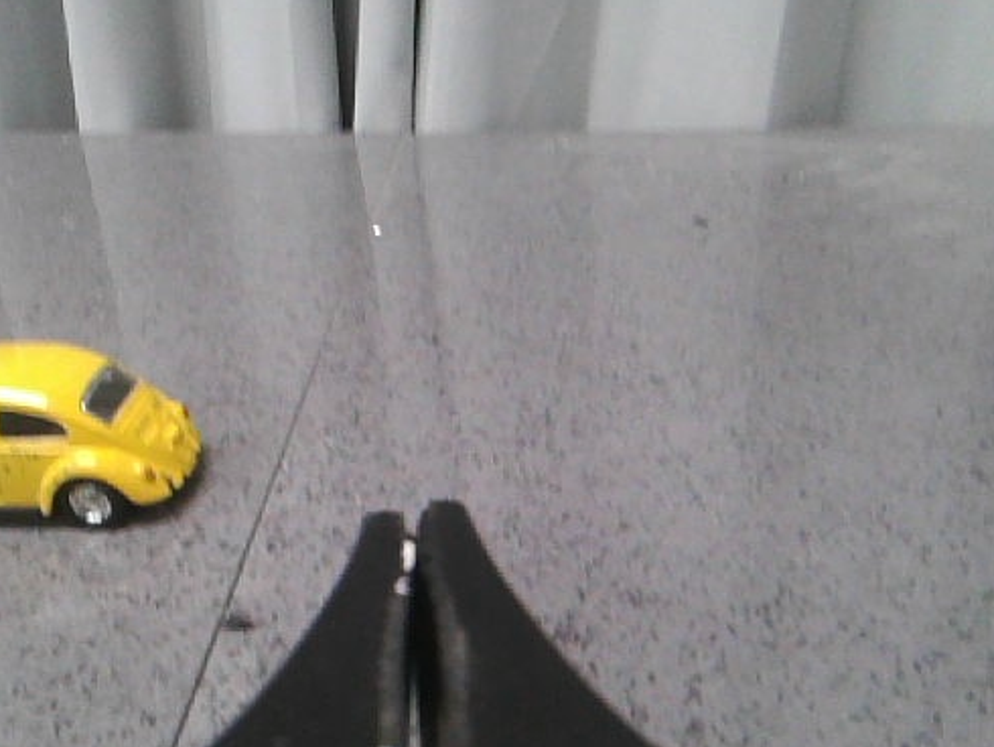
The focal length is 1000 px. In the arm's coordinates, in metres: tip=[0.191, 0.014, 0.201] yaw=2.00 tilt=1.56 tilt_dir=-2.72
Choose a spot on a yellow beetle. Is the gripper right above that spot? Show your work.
Yellow beetle: pixel (25, 425)
Going straight down, the gripper lands: below the picture
Offset right in the picture ≈ -0.113 m
Offset up in the picture ≈ 0.147 m
Picture right, in the arm's axes = (cos(yaw), sin(yaw)) = (cos(2.00), sin(2.00)) = (-0.416, 0.909)
Picture up, in the arm's axes = (-sin(yaw), cos(yaw)) = (-0.909, -0.416)
Move = offset right × picture right + offset up × picture up = -0.113 × (-0.416, 0.909) + 0.147 × (-0.909, -0.416) = (-0.087, -0.164) m
Goal = tip + move = (0.191, 0.014) + (-0.087, -0.164) = (0.104, -0.150) m
Length of the move = √((-0.087)² + (-0.164)²) = 0.186 m
Lined up (within 0.02 m)? 0.186 ≥ 0.02, so no
